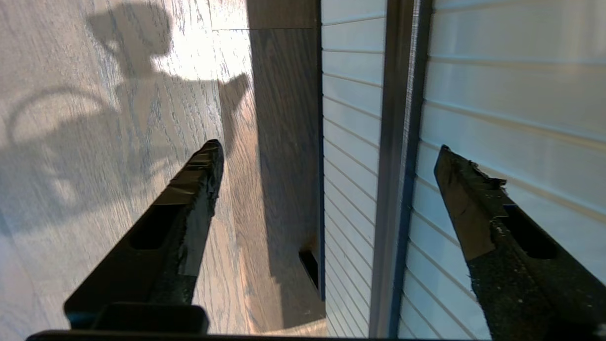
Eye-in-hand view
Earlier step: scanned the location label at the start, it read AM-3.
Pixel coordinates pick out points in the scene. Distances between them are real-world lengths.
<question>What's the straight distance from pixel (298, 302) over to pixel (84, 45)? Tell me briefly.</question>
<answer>I'd say 47.3 cm.</answer>
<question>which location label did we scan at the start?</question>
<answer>AM-3</answer>
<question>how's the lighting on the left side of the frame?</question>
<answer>Bright, with glare and a distinct shadow</answer>
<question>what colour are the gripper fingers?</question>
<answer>The gripper fingers are black.</answer>
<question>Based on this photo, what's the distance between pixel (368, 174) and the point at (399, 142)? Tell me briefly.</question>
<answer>It's about 7.1 cm.</answer>
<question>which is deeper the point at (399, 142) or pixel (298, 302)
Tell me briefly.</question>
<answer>Pixel (298, 302) is further.</answer>
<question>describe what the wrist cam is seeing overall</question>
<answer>Two dark gripper fingers frame a view of a wood-grain surface on the left and pale slatted panels on the right. A dark vertical strip runs between the panels. A shadow falls across the wood, and a small dark object sits near the bottom by the panel edge.</answer>
